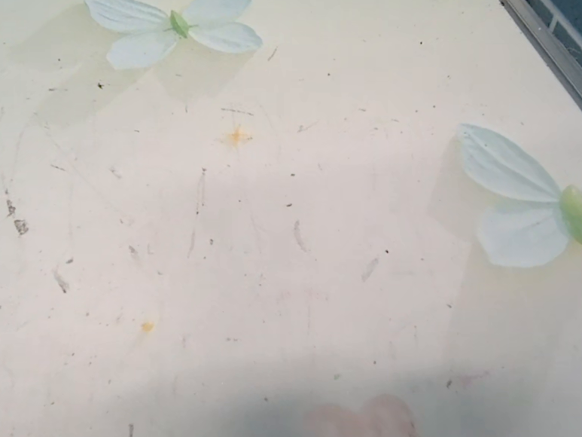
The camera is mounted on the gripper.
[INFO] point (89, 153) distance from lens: 249 mm
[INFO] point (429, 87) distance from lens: 285 mm
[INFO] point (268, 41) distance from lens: 311 mm
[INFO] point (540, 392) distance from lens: 177 mm
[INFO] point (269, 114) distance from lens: 268 mm
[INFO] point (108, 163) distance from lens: 245 mm
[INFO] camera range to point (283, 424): 170 mm
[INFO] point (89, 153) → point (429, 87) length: 182 mm
